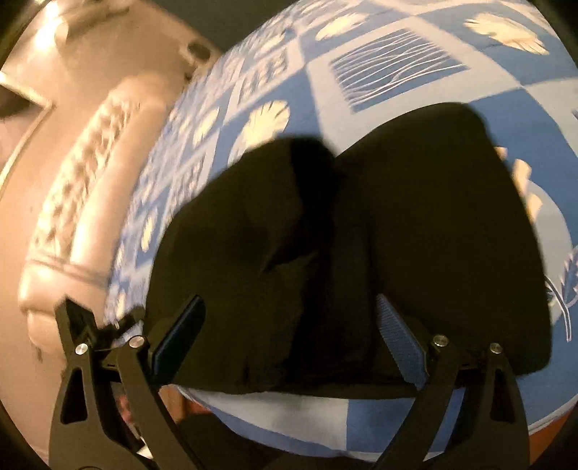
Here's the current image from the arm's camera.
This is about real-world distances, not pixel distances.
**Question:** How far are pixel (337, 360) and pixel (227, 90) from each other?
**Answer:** 71.0 cm

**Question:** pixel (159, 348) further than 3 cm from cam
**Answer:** Yes

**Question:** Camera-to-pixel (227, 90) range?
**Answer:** 55.8 cm

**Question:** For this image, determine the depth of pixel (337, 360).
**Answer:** 11.3 cm

